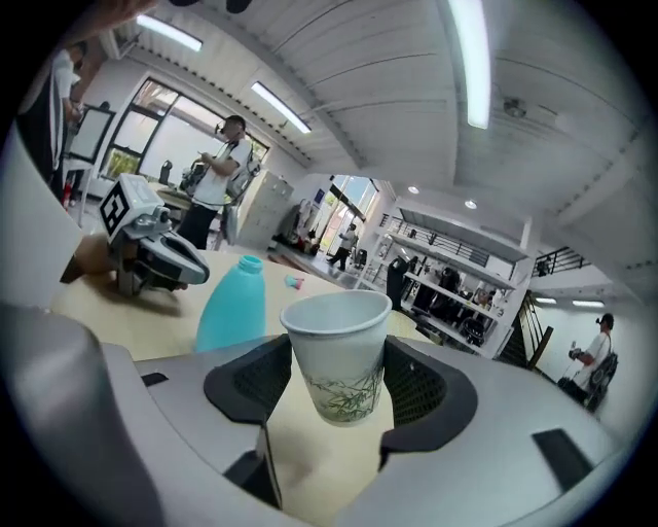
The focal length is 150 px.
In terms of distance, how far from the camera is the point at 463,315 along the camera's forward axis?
202.6 cm

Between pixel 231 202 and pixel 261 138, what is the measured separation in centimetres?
346.8

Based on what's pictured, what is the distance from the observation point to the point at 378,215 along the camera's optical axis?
6.444 m

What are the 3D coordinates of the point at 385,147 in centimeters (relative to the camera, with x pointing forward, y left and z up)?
(236.7, -92.3, 208.2)

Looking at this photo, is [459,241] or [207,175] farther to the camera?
[459,241]

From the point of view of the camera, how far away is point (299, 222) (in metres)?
4.632

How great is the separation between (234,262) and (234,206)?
1.067 meters

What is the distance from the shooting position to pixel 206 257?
1.246 feet

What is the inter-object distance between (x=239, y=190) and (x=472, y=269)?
8.878 feet

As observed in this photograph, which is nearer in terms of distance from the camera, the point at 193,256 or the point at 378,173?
the point at 193,256

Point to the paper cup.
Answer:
(339,350)

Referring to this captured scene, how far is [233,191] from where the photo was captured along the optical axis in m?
1.113

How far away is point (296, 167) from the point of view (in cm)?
408.5

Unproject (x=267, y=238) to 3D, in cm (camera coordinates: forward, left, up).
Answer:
(422.9, 190.4, 69.6)

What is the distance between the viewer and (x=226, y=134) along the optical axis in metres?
0.922

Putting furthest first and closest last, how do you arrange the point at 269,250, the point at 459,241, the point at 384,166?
the point at 269,250 > the point at 384,166 > the point at 459,241

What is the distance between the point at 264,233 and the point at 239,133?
10.942ft

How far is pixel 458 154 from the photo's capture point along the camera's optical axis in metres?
1.630
